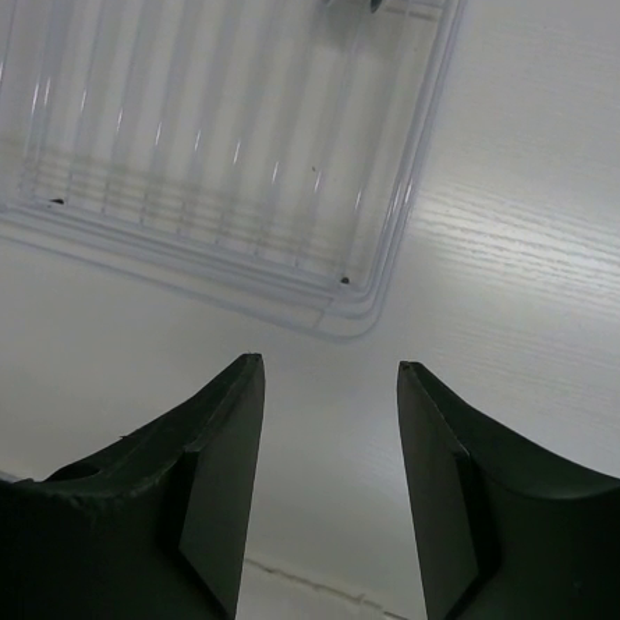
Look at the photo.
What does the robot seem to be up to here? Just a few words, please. Possibly approaching a container
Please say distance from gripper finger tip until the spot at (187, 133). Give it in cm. 31.0 centimeters
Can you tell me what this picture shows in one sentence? Two dark gripper fingers point toward a clear, ridged plastic tray lying on a pale surface with a faint wood-grain texture.
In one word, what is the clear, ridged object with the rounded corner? Tray
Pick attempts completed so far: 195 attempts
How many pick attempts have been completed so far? So far, 195 pick attempts have been completed.
